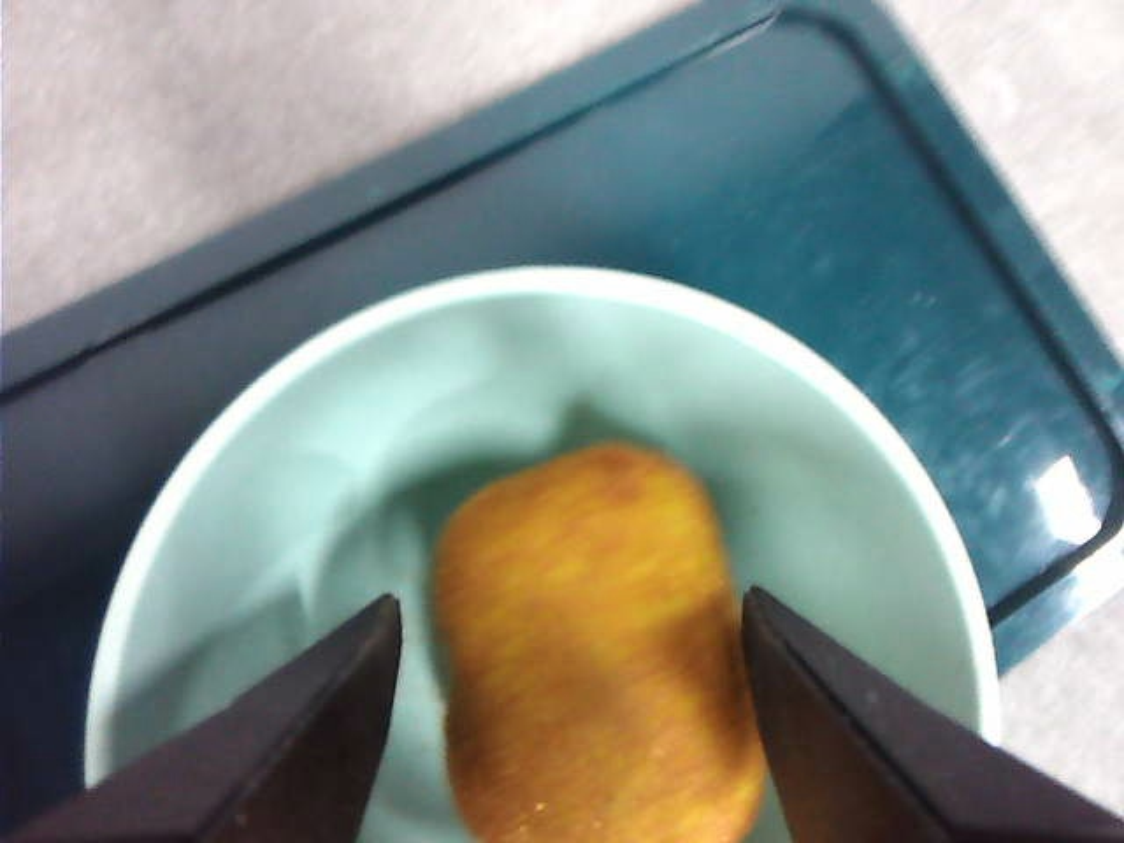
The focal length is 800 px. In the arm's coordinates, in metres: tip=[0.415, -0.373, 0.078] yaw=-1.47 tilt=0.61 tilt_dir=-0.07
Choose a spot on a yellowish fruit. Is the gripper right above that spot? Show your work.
Yellowish fruit: at (594, 641)
Spot straight below the gripper: (581, 614)
Offset right in the picture ≈ 0.001 m
Offset up in the picture ≈ -0.003 m
Picture right, in the arm's axes = (cos(yaw), sin(yaw)) = (cos(-1.47), sin(-1.47)) = (0.101, -0.995)
Picture up, in the arm's axes = (-sin(yaw), cos(yaw)) = (0.995, 0.101)
Move = offset right × picture right + offset up × picture up = 0.001 × (0.101, -0.995) + (-0.003) × (0.995, 0.101) = (-0.003, -0.001) m
New position = tip + move = (0.415, -0.373) + (-0.003, -0.001) = (0.412, -0.374) m
Distance to move = √((-0.003)² + (-0.001)²) = 0.003 m
Lined up (within 0.02 m)? 0.003 < 0.02, so yes
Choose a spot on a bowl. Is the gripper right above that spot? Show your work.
Bowl: at (527, 378)
Spot straight below the gripper: (581, 614)
Offset right in the picture ≈ -0.008 m
Offset up in the picture ≈ 0.043 m
Picture right, in the arm's axes = (cos(yaw), sin(yaw)) = (cos(-1.47), sin(-1.47)) = (0.101, -0.995)
Picture up, in the arm's axes = (-sin(yaw), cos(yaw)) = (0.995, 0.101)
Move = offset right × picture right + offset up × picture up = -0.008 × (0.101, -0.995) + 0.043 × (0.995, 0.101) = (0.042, 0.012) m
New position = tip + move = (0.415, -0.373) + (0.042, 0.012) = (0.457, -0.361) m
Distance to move = √(0.042² + 0.012²) = 0.044 m
Lined up (within 0.02 m)? 0.044 ≥ 0.02, so no
